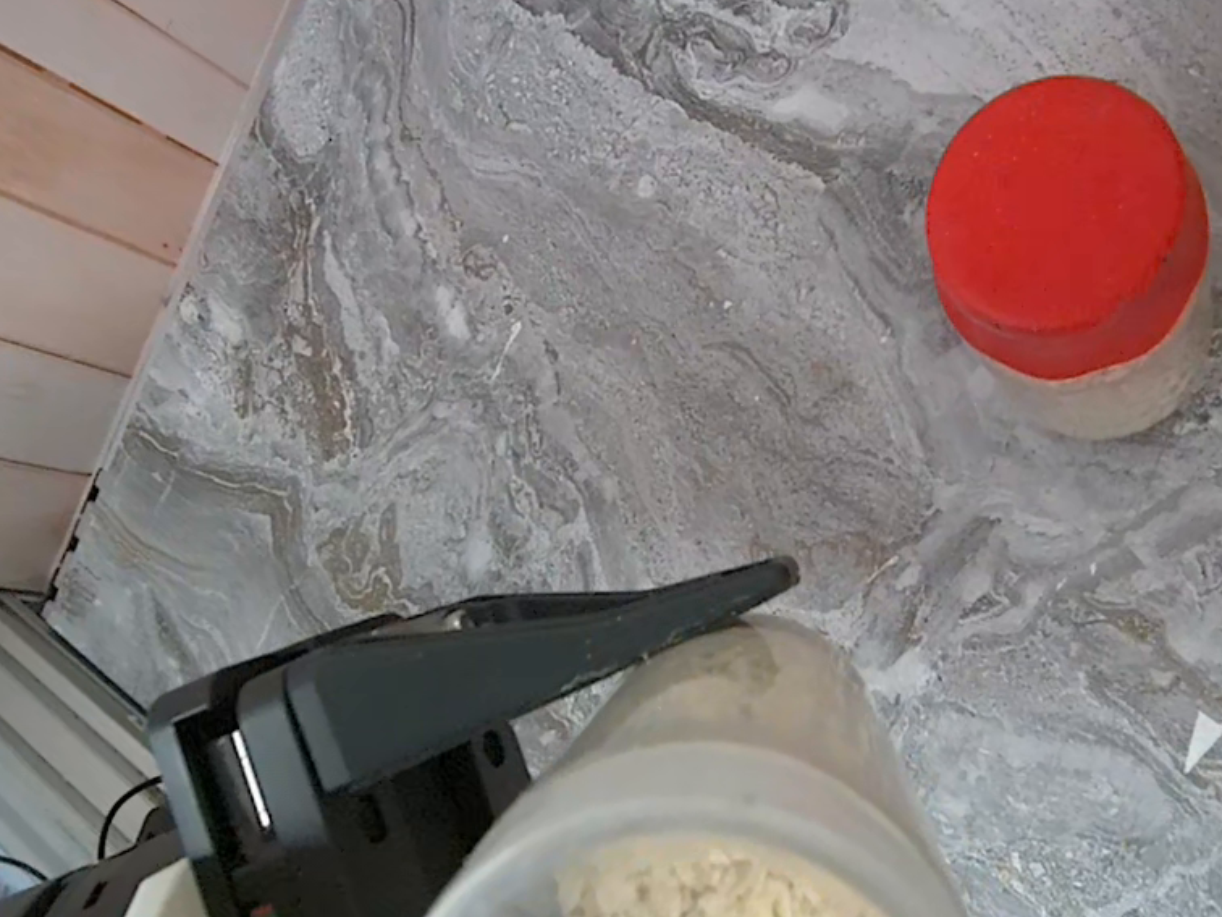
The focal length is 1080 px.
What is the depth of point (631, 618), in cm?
18.0
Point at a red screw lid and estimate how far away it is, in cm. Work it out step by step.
Pixel: (1067, 227)
Endpoints: (1022, 86), (1108, 365)
Size in pixels = √((1108 - 1022)² + (365 - 86)²) = 292 px
Actual size ≈ 7.1 cm
Distance from the camera = focal length × actual size / size in pixels = 1080 × 7.1 / 292 = 26.3 cm
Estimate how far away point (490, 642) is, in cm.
17.4
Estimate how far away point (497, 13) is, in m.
0.540
